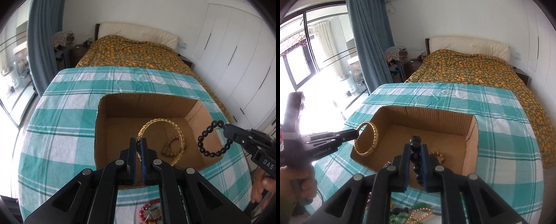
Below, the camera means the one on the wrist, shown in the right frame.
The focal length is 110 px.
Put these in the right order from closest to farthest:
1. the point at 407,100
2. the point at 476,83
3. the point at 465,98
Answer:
the point at 465,98, the point at 407,100, the point at 476,83

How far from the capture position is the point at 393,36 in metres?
2.124

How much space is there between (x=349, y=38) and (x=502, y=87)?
10.407 feet

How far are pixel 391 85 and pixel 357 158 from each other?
1.830 ft

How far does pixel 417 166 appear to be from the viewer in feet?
0.361

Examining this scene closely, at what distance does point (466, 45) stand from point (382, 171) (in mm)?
2245

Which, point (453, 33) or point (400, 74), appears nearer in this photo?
point (453, 33)

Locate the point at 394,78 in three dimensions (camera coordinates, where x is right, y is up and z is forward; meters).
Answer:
(-0.485, 0.682, 2.151)

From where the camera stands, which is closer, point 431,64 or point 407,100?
point 407,100

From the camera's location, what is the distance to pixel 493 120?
1.131ft

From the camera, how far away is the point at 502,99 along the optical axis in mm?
427

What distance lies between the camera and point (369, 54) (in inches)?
57.49

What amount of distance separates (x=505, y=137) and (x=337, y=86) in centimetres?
324.3

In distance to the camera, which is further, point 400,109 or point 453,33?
point 453,33

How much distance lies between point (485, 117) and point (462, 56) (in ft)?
5.736

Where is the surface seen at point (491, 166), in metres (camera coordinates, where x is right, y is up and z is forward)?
(0.204, -0.145, 0.226)

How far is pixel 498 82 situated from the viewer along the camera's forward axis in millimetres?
1113

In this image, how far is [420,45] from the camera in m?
2.117

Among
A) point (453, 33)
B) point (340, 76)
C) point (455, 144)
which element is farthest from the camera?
point (340, 76)

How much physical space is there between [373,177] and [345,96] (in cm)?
323.6

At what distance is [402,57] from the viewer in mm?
2161

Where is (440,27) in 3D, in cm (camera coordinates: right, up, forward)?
(45.2, 171.3, 170.2)

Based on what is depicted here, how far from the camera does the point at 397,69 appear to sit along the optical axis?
6.976ft
